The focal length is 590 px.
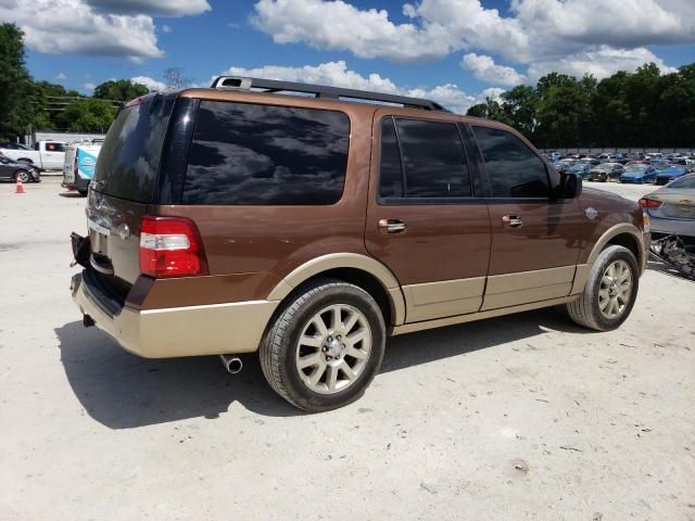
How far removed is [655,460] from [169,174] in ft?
10.0

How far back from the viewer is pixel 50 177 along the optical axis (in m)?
31.6

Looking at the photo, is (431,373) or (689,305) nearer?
(431,373)

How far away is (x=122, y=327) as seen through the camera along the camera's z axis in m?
3.22

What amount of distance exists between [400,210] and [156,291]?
161 cm

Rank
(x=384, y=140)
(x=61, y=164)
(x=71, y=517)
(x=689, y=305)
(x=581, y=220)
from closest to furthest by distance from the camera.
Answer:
(x=71, y=517) → (x=384, y=140) → (x=581, y=220) → (x=689, y=305) → (x=61, y=164)

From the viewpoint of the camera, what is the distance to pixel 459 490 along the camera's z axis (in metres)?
2.92

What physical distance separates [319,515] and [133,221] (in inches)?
71.8

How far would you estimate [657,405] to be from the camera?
12.8ft

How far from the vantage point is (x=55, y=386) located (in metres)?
3.93

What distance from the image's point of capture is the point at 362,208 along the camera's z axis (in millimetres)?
3637

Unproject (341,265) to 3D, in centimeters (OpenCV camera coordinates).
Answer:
(-4, 3, 355)

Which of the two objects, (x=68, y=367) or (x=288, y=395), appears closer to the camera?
(x=288, y=395)

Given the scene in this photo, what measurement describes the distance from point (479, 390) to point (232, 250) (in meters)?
2.02

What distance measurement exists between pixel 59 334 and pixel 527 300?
3.90m

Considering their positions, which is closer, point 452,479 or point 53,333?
point 452,479

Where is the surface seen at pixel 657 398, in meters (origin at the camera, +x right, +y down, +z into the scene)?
(2.12, 0.95, 4.00)

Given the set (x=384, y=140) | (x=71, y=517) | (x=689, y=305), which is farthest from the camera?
(x=689, y=305)

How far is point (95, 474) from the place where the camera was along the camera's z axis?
2.96 meters

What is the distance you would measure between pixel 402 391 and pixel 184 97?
2349 mm

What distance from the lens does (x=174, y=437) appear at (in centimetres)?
334

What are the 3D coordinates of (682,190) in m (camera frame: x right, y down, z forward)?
(5.07, -1.06, 8.86)

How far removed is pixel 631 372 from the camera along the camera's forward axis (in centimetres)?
446
